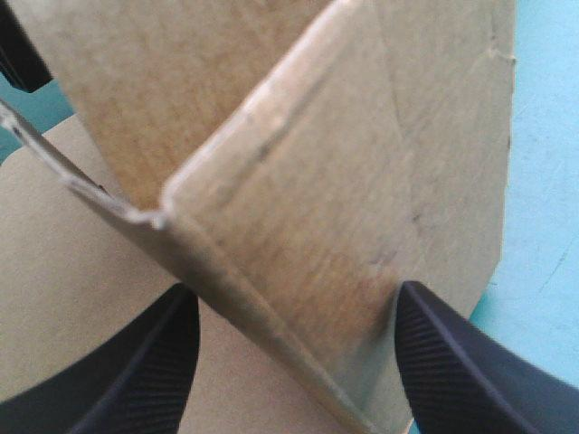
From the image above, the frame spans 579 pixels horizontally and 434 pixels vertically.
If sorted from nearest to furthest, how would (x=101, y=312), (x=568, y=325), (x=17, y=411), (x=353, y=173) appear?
(x=17, y=411), (x=353, y=173), (x=568, y=325), (x=101, y=312)

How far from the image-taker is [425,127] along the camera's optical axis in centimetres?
10.7

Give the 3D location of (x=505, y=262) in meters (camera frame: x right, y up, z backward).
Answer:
(0.116, -0.036, -0.241)

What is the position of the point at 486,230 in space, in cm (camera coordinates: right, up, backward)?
(7.6, -1.3, -17.4)

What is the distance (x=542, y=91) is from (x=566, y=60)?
34 mm

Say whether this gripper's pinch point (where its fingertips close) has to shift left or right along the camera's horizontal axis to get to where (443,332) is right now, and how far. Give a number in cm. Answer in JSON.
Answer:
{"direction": "right", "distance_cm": 3.0}

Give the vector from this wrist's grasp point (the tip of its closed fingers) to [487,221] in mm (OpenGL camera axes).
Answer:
(74, 22, -49)

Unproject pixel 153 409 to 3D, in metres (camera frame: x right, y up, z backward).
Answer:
(-0.026, -0.042, -0.088)

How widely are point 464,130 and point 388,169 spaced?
3.7cm

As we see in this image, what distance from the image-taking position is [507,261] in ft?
0.789

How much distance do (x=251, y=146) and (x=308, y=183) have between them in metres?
0.017

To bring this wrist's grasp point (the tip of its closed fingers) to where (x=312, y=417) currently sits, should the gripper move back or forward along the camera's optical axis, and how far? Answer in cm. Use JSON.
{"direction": "forward", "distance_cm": 10.0}

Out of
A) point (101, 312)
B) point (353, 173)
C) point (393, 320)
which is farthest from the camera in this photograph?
point (101, 312)

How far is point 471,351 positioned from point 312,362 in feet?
0.122

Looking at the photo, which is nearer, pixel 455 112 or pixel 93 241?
pixel 455 112

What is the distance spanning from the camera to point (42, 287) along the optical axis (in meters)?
0.324

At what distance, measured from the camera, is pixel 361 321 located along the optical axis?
0.384 feet

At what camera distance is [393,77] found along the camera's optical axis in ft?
0.294

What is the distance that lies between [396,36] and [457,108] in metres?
0.039

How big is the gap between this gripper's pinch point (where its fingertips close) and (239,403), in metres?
0.139

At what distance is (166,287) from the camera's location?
0.292 metres

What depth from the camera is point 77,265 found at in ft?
1.070

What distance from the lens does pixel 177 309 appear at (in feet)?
0.336

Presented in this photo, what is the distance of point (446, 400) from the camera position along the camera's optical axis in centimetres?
8.7

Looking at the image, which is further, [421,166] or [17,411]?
[421,166]

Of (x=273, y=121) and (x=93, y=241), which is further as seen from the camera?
(x=93, y=241)

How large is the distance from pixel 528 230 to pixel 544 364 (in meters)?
0.072
